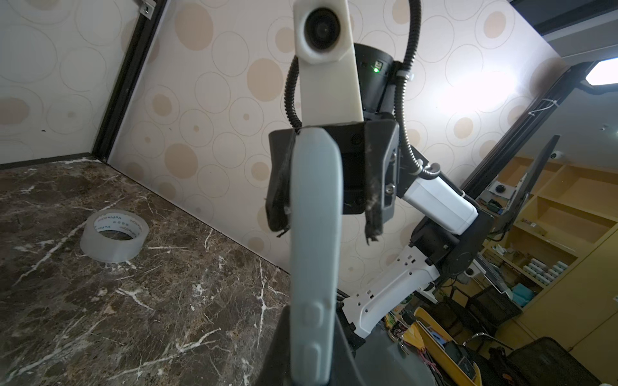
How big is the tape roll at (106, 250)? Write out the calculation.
Real size ≈ 10.3 cm
Edge pixels: (106, 262), (122, 210)
Apparent size = sqrt((122 - 106)^2 + (262 - 210)^2) = 54 px
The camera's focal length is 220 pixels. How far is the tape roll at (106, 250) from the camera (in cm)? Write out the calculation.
Depth = focal length * real size / apparent size = 220 * 10.3 / 54 = 42.0 cm
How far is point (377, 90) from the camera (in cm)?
22.1
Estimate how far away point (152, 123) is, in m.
0.65
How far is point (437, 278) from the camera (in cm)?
41.4
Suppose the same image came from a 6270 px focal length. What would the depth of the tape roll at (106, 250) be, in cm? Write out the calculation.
Depth = focal length * real size / apparent size = 6270 * 10.3 / 54 = 1195.9 cm
